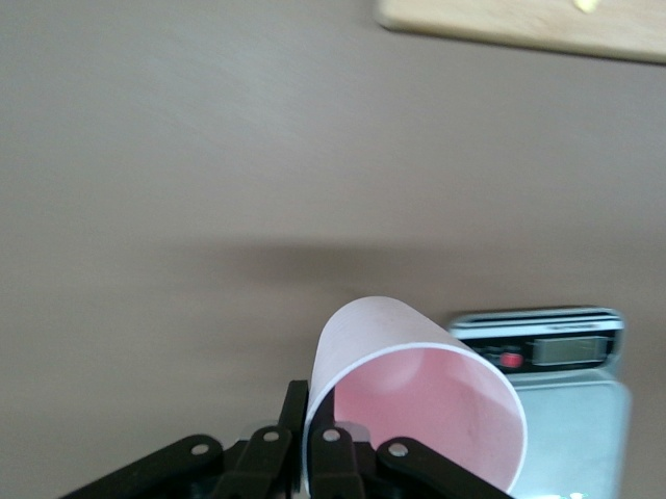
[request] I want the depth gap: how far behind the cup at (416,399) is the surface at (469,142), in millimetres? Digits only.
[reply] 90
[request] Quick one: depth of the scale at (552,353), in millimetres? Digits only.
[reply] 312
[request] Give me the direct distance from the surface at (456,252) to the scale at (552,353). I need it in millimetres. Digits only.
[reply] 110
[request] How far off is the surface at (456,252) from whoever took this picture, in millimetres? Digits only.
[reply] 307
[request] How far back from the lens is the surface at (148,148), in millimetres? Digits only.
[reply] 268
